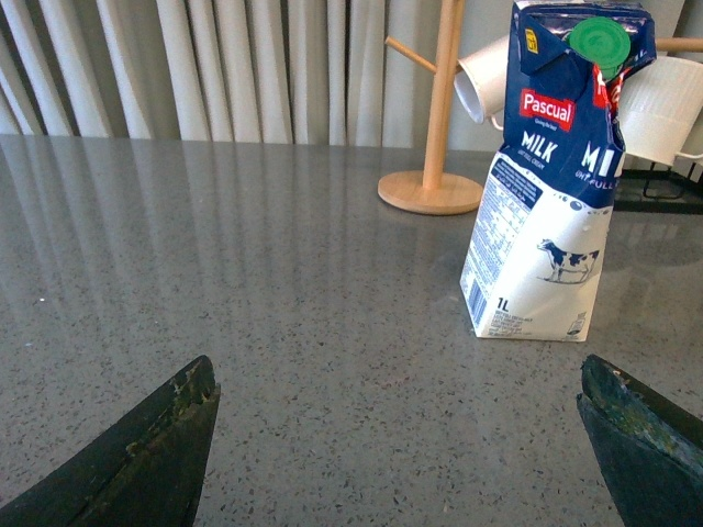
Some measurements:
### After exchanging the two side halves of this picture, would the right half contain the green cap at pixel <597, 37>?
No

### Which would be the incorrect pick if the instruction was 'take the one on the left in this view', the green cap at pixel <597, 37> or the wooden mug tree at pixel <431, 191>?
The green cap

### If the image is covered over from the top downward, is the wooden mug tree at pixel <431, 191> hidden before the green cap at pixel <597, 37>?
No

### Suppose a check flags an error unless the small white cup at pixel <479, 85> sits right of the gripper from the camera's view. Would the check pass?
Yes

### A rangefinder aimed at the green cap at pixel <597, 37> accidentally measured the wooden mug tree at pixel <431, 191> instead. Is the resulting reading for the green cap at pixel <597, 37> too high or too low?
Too high

